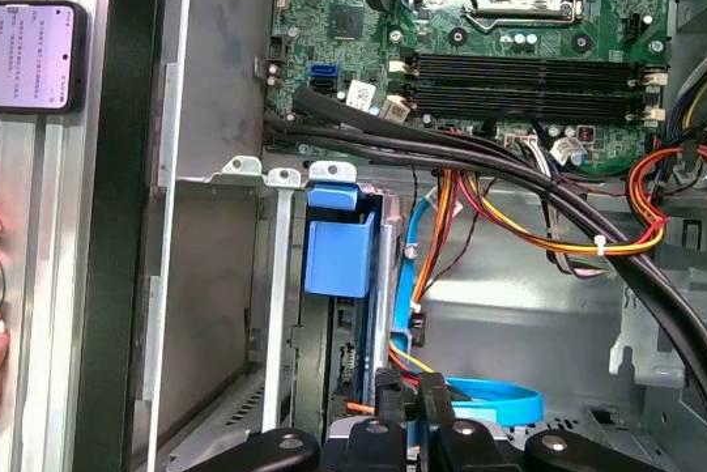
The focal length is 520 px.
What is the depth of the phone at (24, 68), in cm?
36.9
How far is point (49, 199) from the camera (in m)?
0.372
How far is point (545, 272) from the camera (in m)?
0.330
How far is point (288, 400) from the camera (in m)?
0.193
